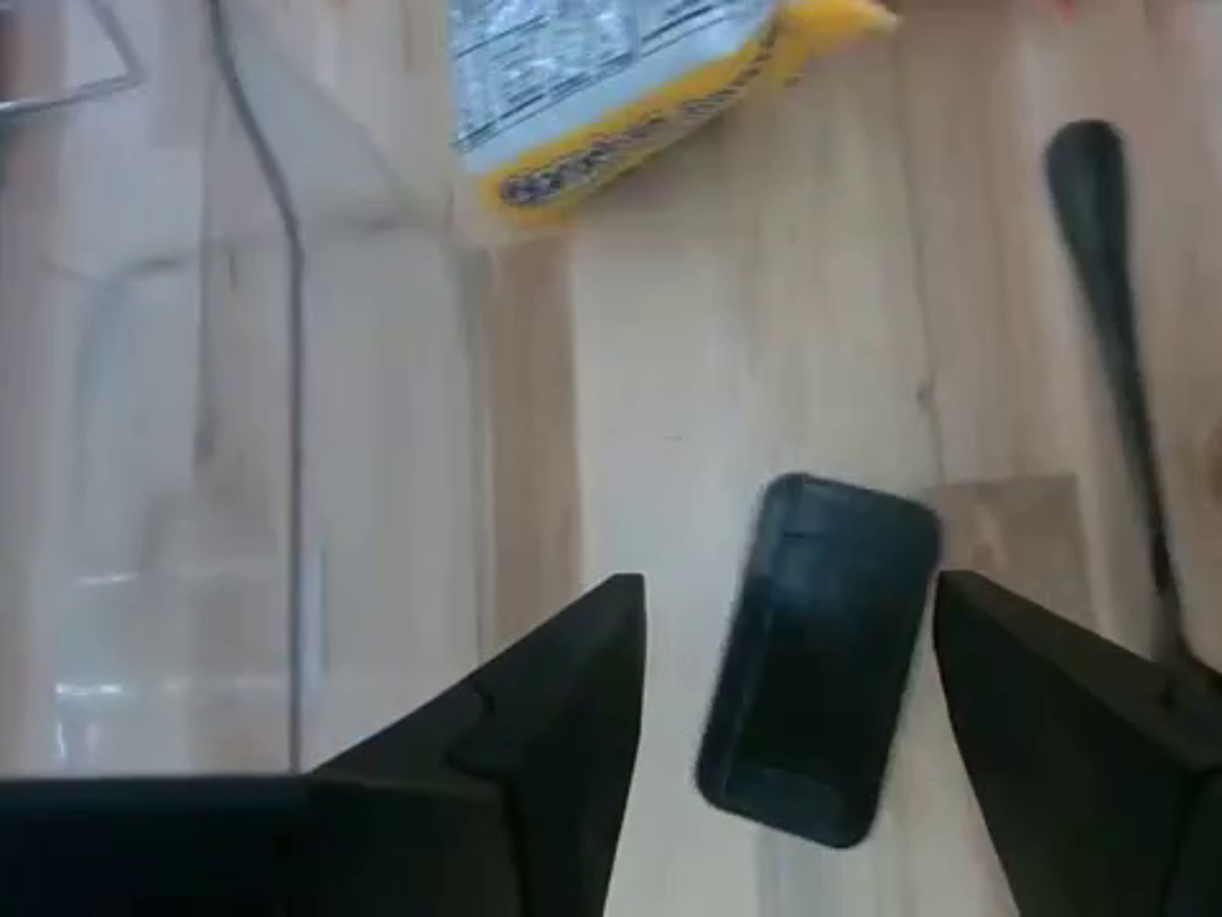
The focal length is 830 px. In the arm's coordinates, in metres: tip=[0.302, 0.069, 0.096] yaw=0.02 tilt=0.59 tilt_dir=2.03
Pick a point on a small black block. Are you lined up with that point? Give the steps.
Small black block: at (823, 661)
Spot straight below the gripper: (834, 611)
Gap right in the picture ≈ -0.002 m
Gap up in the picture ≈ -0.008 m
Picture right, in the arm's axes = (cos(yaw), sin(yaw)) = (cos(0.02), sin(0.02)) = (1.000, 0.020)
Picture up, in the arm's axes = (-sin(yaw), cos(yaw)) = (-0.020, 1.000)
Move = gap right * picture right + gap up * picture up = -0.002 * (1.000, 0.020) + (-0.008) * (-0.020, 1.000) = (-0.002, -0.008) m
Goal = tip + move = (0.302, 0.069) + (-0.002, -0.008) = (0.300, 0.061) m
Length of the move = sqrt((-0.002)^2 + (-0.008)^2) = 0.008 m
Lined up (within 0.02 m)? 0.008 < 0.02, so yes
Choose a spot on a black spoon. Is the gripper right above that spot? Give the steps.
Black spoon: at (1118, 383)
Spot straight below the gripper: (834, 611)
Gap right in the picture ≈ 0.060 m
Gap up in the picture ≈ 0.056 m
Picture right, in the arm's axes = (cos(yaw), sin(yaw)) = (cos(0.02), sin(0.02)) = (1.000, 0.020)
Picture up, in the arm's axes = (-sin(yaw), cos(yaw)) = (-0.020, 1.000)
Move = gap right * picture right + gap up * picture up = 0.060 * (1.000, 0.020) + 0.056 * (-0.020, 1.000) = (0.059, 0.057) m
Goal = tip + move = (0.302, 0.069) + (0.059, 0.057) = (0.361, 0.126) m
Length of the move = sqrt(0.059^2 + 0.057^2) = 0.082 m
Lined up (within 0.02 m)? 0.082 >= 0.02, so no
